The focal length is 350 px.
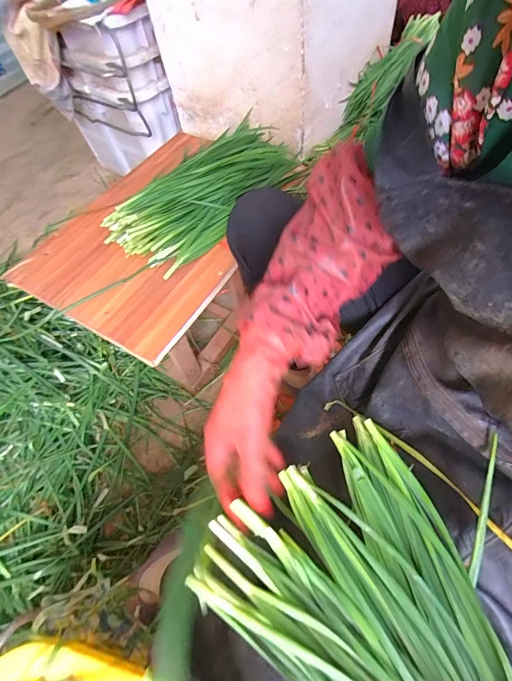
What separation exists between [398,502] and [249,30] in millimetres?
901

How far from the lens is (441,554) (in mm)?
296

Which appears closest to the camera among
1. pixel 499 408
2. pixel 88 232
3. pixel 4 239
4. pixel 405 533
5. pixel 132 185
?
pixel 499 408

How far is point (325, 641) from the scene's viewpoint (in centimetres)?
26.7

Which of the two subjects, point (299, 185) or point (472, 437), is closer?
point (472, 437)

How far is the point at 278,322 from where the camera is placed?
0.327m

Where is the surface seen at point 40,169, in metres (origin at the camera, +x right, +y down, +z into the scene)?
(-0.815, -0.651, 1.341)

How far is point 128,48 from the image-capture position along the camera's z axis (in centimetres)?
81.7

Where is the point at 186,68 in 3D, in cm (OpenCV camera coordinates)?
(-16.8, -65.8, 83.6)

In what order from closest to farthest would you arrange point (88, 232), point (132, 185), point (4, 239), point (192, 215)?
point (192, 215), point (88, 232), point (132, 185), point (4, 239)

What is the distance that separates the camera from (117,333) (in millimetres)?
585

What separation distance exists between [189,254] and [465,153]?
48.4cm

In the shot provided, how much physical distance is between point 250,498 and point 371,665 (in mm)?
140

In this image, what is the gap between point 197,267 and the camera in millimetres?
640

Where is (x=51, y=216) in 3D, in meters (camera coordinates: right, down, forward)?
(-0.709, -0.433, 1.230)

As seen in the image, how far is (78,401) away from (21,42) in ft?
2.837

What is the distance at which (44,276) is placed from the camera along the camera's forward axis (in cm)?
66.9

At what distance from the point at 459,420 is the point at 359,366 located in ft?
0.534

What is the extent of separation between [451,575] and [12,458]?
76.0cm

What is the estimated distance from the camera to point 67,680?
318mm

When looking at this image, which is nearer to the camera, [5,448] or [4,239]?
[5,448]

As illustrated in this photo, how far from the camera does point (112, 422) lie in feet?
2.581

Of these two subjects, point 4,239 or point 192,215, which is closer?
point 192,215
